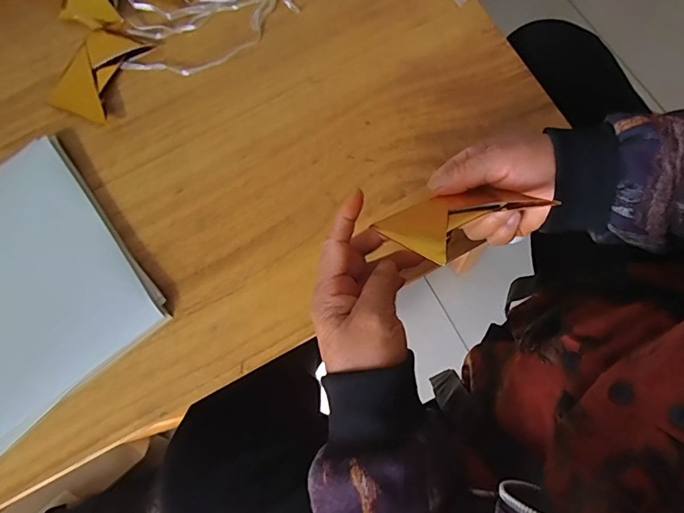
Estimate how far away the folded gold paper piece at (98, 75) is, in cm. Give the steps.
Edge pixels: (123, 36), (73, 114)
True size ≈ 9.2 cm
Apparent size = √((123 − 73)² + (114 − 36)²) = 93 px
Focal length ≈ 450 px
Depth = focal length × true size / apparent size = 450 × 9.2 / 93 = 44.5 cm
